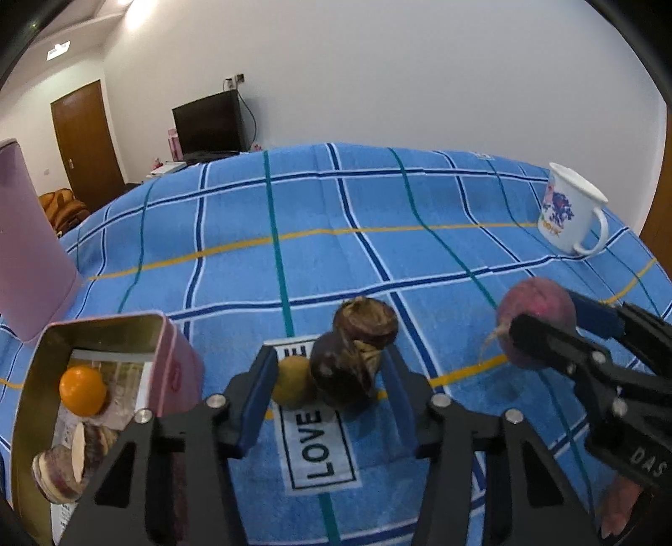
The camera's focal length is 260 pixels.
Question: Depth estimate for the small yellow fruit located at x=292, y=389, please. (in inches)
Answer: 4.7

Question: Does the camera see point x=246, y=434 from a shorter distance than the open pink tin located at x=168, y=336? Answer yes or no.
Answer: Yes.

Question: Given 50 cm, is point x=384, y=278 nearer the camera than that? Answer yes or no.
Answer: Yes.

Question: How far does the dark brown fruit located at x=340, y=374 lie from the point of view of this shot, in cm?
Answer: 10.5

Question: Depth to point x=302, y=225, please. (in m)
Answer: 0.248

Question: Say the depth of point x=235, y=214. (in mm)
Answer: 245

